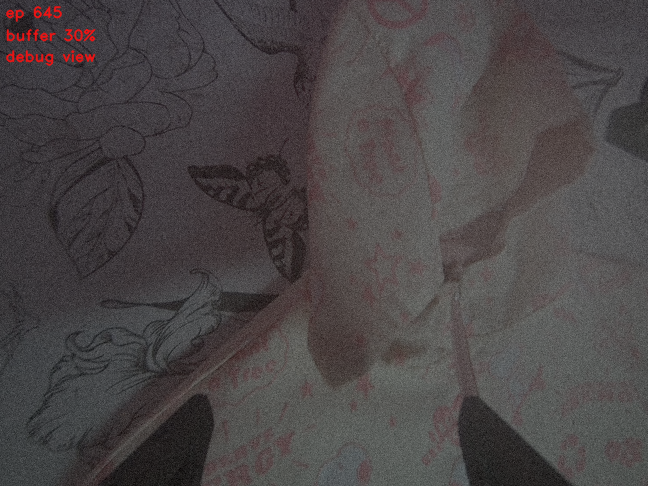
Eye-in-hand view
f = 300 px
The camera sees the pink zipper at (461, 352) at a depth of 0.207 meters.
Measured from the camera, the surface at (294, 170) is 0.205 meters away.
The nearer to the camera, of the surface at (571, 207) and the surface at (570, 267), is the surface at (570, 267).
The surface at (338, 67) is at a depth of 0.151 meters.
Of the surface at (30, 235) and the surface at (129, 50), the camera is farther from the surface at (129, 50).
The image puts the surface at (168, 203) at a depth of 0.182 meters.
